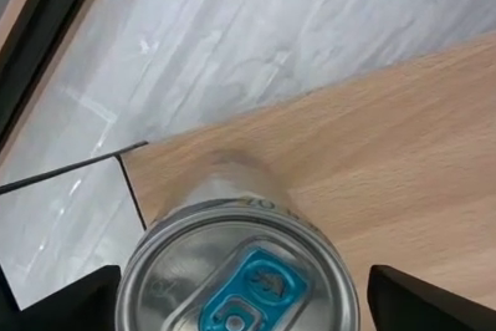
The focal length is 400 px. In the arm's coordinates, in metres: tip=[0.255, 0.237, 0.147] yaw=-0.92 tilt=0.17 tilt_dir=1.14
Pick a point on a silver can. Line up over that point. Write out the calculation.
Silver can: pixel (238, 320)
Spot straight below the gripper: (240, 281)
Gap right in the picture ≈ -0.001 m
Gap up in the picture ≈ 0.004 m
Picture right, in the arm's axes = (cos(yaw), sin(yaw)) = (cos(-0.92), sin(-0.92)) = (0.606, -0.796)
Picture up, in the arm's axes = (-sin(yaw), cos(yaw)) = (0.796, 0.606)
Move = gap right · picture right + gap up · picture up = -0.001 · (0.606, -0.796) + 0.004 · (0.796, 0.606) = (0.003, 0.003) m
New position = tip + move = (0.255, 0.237) + (0.003, 0.003) = (0.258, 0.240) m
Distance to move = √(0.003² + 0.003²) = 0.004 m
Already lined up (within 0.02 m)? 0.004 < 0.02, so yes
